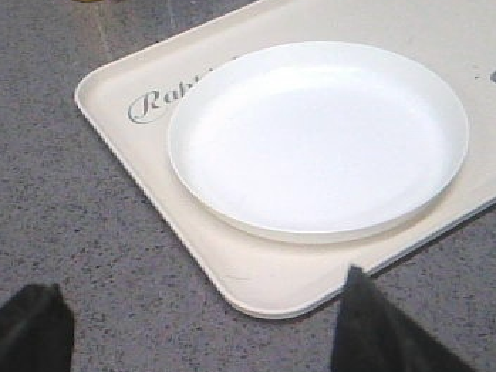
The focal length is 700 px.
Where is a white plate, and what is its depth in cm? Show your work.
Position in the image: (317, 141)
Endpoints: (168, 141), (466, 141)
Size in pixels = 466 - 168 = 298 px
Physical size ≈ 18.1 cm
Distance = focal length × physical size / size in pixels = 700 × 18.1 / 298 = 42.5 cm
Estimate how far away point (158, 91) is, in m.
0.510
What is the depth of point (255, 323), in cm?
35.5
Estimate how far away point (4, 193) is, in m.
0.452
